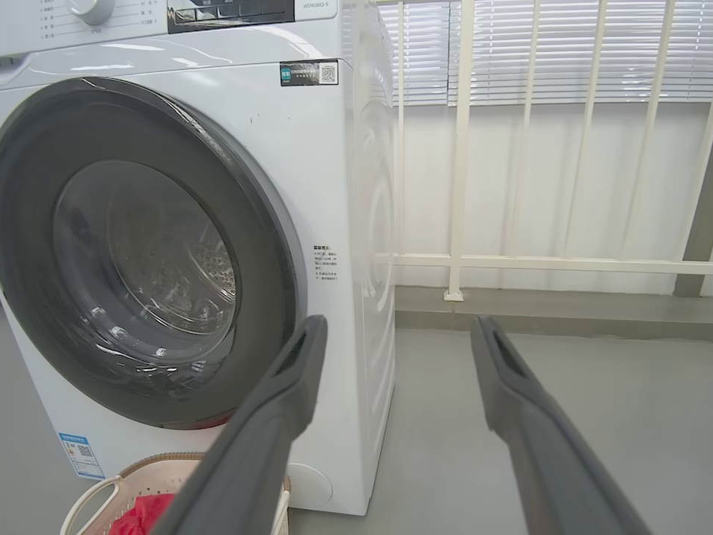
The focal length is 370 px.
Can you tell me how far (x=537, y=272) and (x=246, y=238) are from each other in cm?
125.9

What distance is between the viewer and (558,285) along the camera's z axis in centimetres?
137.5

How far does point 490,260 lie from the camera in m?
1.271

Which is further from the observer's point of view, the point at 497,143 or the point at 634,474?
the point at 497,143

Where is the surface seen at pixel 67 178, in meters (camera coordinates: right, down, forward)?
(-0.386, -0.118, 0.502)

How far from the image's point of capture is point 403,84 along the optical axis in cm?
120.3

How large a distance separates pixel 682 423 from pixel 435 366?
0.600m

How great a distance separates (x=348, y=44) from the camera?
411 mm

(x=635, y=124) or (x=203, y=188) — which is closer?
(x=203, y=188)

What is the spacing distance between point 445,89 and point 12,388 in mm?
1604

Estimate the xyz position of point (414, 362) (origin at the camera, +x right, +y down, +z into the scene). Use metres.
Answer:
(0.172, 0.286, 1.086)

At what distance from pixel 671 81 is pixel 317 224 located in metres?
1.297

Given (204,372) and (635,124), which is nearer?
(204,372)

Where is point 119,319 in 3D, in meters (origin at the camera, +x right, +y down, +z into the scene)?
(-0.382, 0.084, 0.608)

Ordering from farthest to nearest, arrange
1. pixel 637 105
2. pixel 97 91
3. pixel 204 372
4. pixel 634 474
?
pixel 637 105
pixel 634 474
pixel 204 372
pixel 97 91

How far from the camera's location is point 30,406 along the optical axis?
1004 millimetres

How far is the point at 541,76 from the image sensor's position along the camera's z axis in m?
1.104

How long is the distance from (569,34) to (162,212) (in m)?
1.236

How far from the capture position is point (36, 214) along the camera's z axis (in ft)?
1.719

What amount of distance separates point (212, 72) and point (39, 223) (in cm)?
34.0

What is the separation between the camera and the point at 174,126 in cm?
41.1

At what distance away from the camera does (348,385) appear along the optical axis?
0.516 meters

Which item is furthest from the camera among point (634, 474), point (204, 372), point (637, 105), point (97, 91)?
point (637, 105)
